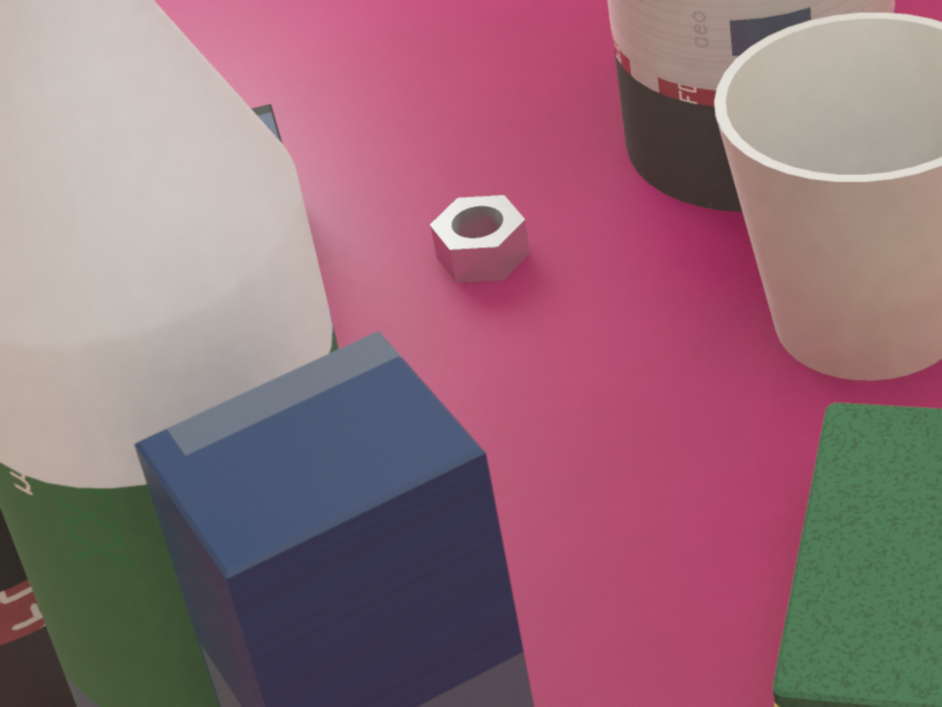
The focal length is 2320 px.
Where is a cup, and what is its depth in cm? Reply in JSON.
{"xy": [844, 230], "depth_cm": 61.0}
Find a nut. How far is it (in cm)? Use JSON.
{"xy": [480, 239], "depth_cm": 70.8}
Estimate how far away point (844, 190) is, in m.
0.599
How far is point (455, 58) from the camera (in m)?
0.811
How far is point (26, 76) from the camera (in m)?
0.404
